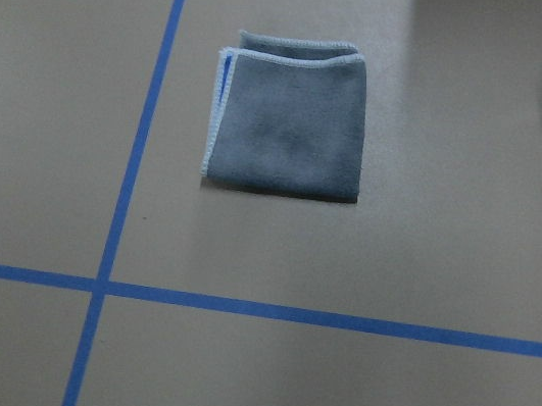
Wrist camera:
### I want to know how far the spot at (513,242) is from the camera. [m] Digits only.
0.345

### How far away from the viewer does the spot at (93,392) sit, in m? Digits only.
0.339

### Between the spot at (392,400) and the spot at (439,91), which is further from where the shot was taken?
spot at (439,91)

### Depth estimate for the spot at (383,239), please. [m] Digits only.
0.355

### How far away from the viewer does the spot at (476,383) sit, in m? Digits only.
0.319

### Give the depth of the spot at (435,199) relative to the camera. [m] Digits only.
0.360

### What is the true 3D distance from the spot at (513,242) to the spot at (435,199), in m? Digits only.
0.065

